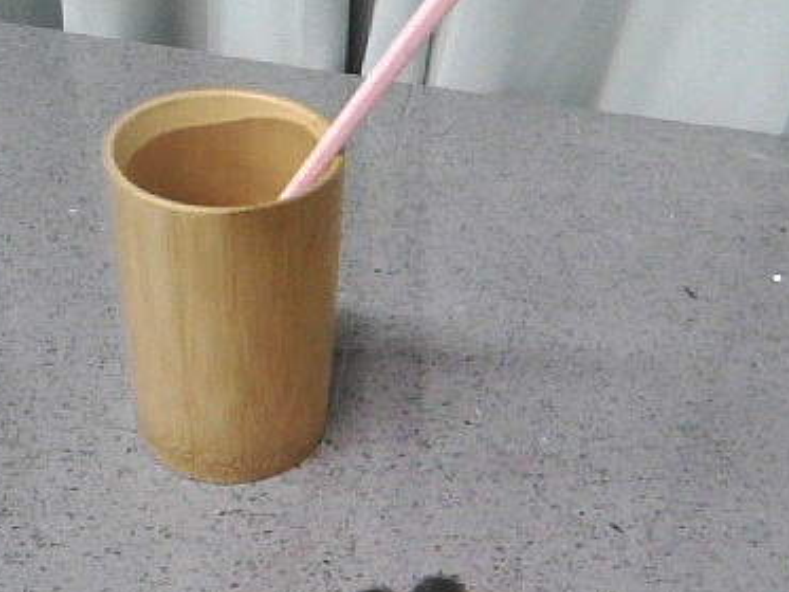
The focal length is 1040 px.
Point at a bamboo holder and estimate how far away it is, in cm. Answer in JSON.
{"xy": [227, 267], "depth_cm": 33.9}
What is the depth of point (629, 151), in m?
0.651
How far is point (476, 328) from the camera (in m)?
0.503
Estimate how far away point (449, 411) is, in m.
0.457
